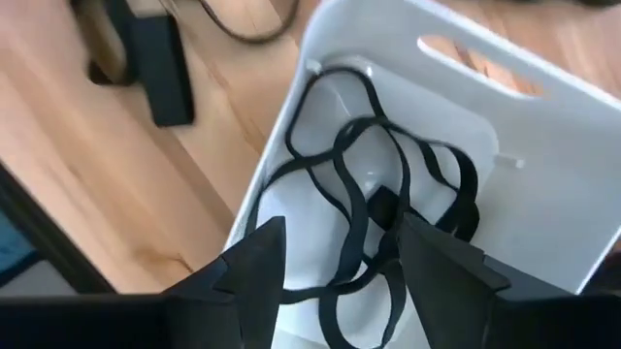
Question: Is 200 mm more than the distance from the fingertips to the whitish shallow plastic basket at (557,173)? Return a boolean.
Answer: True

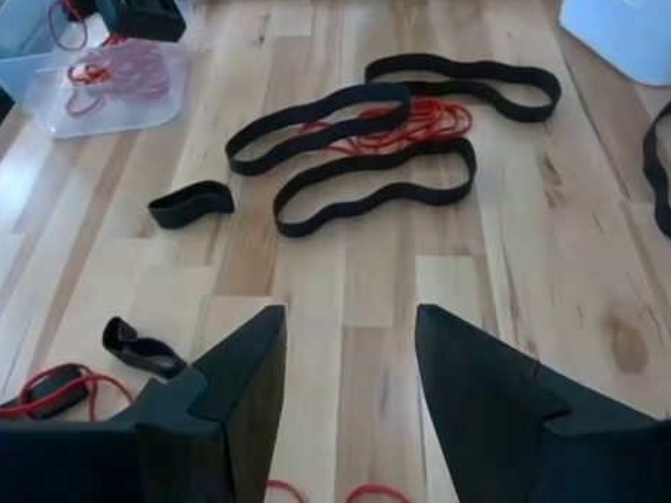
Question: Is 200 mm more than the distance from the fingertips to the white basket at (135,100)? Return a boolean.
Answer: False

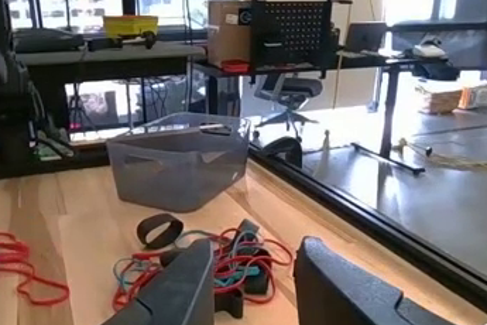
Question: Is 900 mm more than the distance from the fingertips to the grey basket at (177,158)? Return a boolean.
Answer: True

